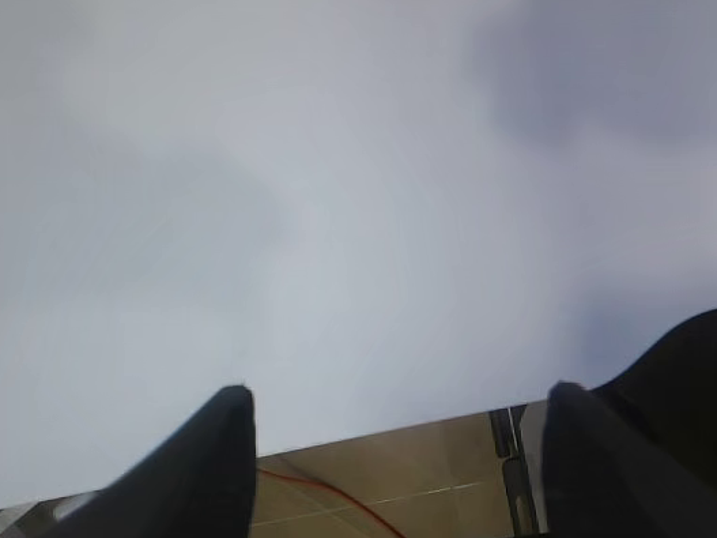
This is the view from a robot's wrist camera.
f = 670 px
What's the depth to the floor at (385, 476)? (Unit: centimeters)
Maybe 120.3 centimeters.
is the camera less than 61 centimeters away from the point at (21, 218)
Yes.
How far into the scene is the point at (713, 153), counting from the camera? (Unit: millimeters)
Its depth is about 271 millimeters.
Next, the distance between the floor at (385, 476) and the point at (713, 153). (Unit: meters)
I get 1.025 meters.
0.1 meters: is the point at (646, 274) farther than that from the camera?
Yes.
